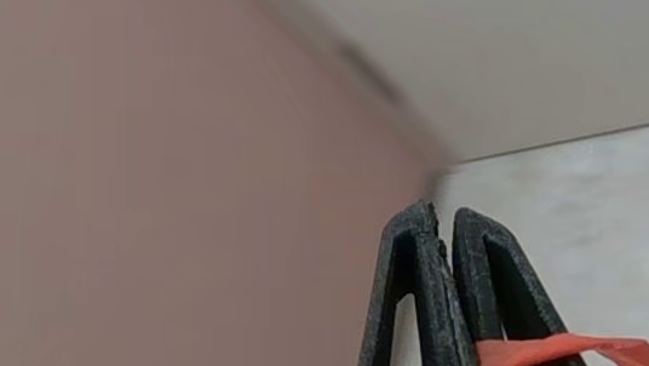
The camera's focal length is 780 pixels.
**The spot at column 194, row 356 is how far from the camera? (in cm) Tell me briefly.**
Its depth is about 96.3 centimetres.

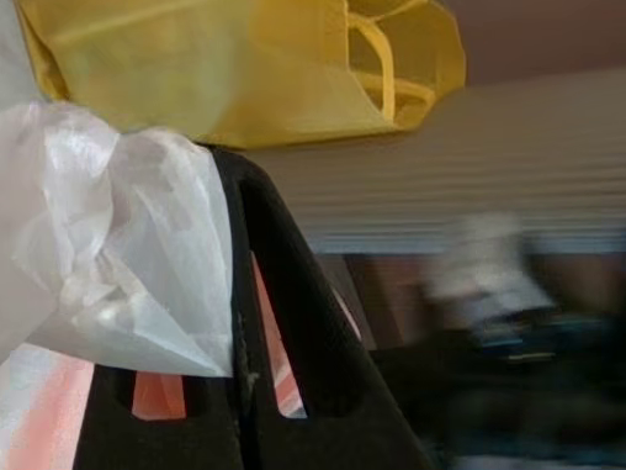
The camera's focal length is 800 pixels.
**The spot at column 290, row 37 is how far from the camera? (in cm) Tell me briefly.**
Its depth is about 61.6 centimetres.

